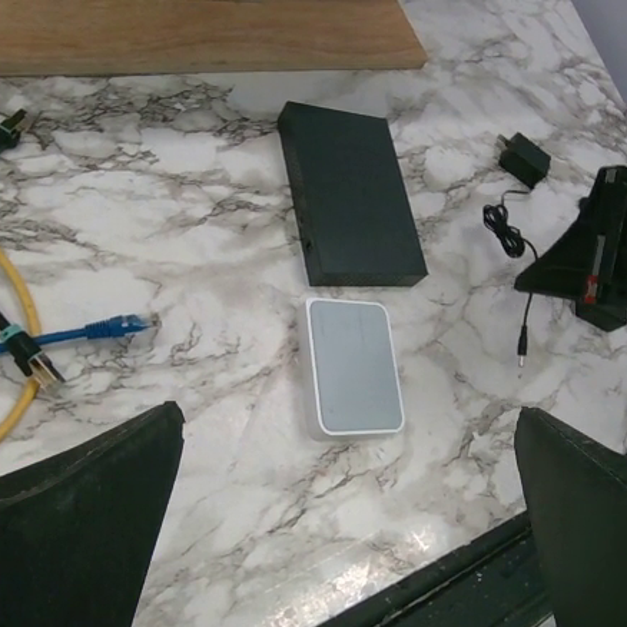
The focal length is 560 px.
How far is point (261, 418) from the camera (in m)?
0.389
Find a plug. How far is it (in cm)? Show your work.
Location: (526, 161)
Edges: (509, 174), (532, 143)
Apparent size = √((532 − 509)² + (174 − 143)²) = 39 px
Physical size ≈ 4.1 cm
Distance from the camera = focal length × physical size ÷ apparent size = 560 × 4.1 ÷ 39 = 58.9 cm
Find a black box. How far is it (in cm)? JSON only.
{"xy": [357, 228], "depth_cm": 45.3}
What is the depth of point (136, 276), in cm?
38.1
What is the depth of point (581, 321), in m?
0.586
